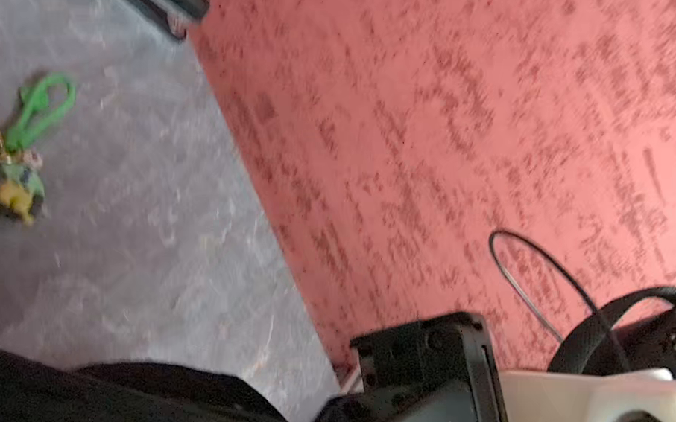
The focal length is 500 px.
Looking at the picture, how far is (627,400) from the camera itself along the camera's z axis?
5.49 inches

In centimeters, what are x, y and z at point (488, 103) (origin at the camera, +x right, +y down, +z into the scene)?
(17.8, -11.8, 63.9)

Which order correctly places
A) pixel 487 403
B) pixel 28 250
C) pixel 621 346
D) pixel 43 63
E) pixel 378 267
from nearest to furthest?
pixel 487 403, pixel 621 346, pixel 28 250, pixel 43 63, pixel 378 267

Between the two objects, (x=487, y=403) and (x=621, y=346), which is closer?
(x=487, y=403)

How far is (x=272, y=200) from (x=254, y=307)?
0.206 metres

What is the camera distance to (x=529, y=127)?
629 mm

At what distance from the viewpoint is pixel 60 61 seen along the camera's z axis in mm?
485

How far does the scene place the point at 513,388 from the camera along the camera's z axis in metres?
0.190

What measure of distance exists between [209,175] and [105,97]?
15.1 cm

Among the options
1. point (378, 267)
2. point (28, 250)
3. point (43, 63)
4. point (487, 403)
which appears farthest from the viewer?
point (378, 267)

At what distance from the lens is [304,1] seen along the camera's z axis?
0.695 meters

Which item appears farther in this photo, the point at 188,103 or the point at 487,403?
the point at 188,103

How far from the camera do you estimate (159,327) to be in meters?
0.466

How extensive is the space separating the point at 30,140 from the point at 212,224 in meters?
0.221

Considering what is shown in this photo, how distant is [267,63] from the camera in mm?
731

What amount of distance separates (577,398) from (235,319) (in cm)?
45.1

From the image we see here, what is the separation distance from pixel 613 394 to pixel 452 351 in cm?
5.7

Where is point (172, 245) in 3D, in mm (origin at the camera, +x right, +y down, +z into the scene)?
(-178, 36, 523)

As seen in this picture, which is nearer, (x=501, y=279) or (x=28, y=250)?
(x=28, y=250)

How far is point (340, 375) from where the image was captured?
2.503ft

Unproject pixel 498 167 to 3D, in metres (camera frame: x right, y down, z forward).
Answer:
(0.195, -0.047, 0.647)

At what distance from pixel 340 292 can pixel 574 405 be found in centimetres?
59.4

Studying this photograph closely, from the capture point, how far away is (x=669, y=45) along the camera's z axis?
571 mm
